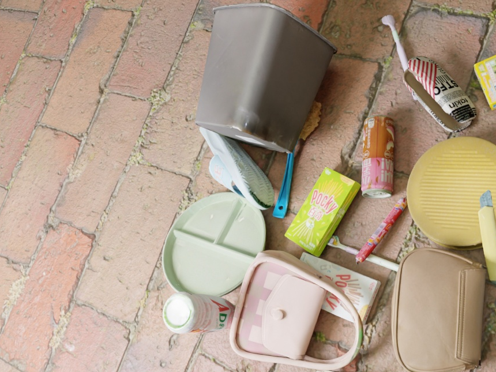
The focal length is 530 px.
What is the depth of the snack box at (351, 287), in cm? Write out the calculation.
Opposite edges: (300, 257), (378, 289)
Actual span across the view ≈ 15.5 cm
Span in pixels = √((378 − 300)² + (289 − 257)²) = 84 px
Distance = focal length × actual span ÷ span in pixels = 530 × 15.5 ÷ 84 = 97.8 cm
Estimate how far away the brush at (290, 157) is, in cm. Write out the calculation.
Opposite edges: (316, 101), (275, 217)
Actual span across the view ≈ 24.4 cm
Span in pixels = √((316 − 275)² + (217 − 101)²) = 123 px
Distance = focal length × actual span ÷ span in pixels = 530 × 24.4 ÷ 123 = 105.1 cm
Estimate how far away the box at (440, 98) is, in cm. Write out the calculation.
Opposite edges: (407, 62), (469, 125)
Actual span across the view ≈ 16.3 cm
Span in pixels = √((469 − 407)² + (125 − 62)²) = 88 px
Distance = focal length × actual span ÷ span in pixels = 530 × 16.3 ÷ 88 = 98.2 cm
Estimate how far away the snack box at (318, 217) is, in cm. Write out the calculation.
Opposite edges: (343, 175), (300, 246)
Actual span across the view ≈ 15.8 cm
Span in pixels = √((343 − 300)² + (246 − 175)²) = 83 px
Distance = focal length × actual span ÷ span in pixels = 530 × 15.8 ÷ 83 = 100.9 cm
